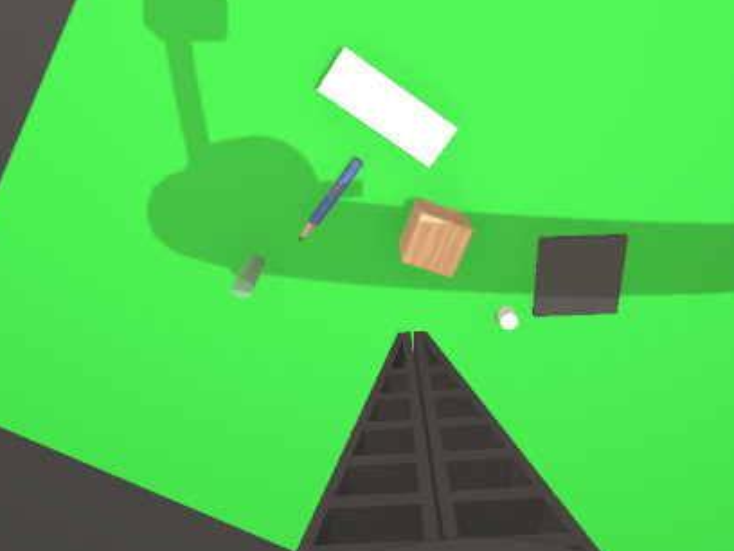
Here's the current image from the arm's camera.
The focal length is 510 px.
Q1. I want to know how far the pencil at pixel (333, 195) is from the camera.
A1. 41.6 cm

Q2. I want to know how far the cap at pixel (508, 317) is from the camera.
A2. 46.0 cm

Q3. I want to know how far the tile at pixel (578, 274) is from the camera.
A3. 45.1 cm

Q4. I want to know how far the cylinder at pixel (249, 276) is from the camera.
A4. 41.3 cm

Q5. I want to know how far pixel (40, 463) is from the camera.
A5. 147.4 cm

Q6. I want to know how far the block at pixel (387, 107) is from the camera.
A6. 37.4 cm

